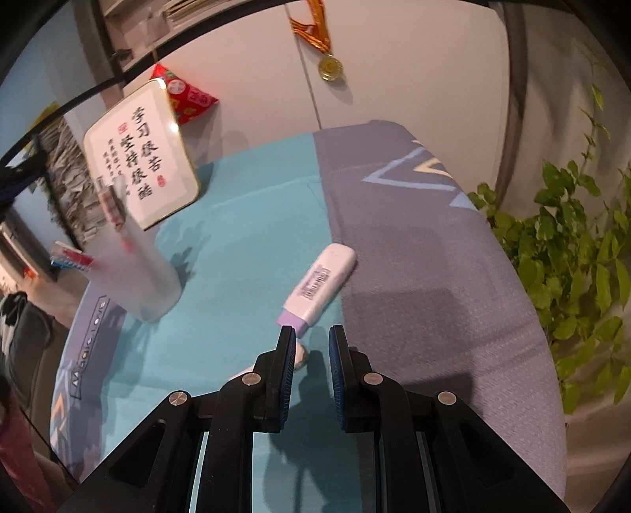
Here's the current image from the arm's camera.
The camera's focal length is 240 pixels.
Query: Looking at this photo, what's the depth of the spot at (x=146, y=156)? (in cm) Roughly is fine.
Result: Measured from the camera, the spot at (x=146, y=156) is 29 cm away.
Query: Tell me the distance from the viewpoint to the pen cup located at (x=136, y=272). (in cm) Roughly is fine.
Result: Along the camera's viewing axis, the pen cup located at (x=136, y=272) is 17 cm out.
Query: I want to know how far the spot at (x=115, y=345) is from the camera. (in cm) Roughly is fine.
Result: The camera sees the spot at (x=115, y=345) at a depth of 20 cm.
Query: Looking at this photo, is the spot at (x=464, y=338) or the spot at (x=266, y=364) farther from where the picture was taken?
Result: Between the spot at (x=266, y=364) and the spot at (x=464, y=338), the one that lies farther from the camera is the spot at (x=464, y=338).
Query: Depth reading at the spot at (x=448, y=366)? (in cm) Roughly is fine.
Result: The distance from the camera to the spot at (x=448, y=366) is 13 cm.
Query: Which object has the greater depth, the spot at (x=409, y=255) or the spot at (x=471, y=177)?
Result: Of the pair the spot at (x=409, y=255) and the spot at (x=471, y=177), the one farther out is the spot at (x=471, y=177).
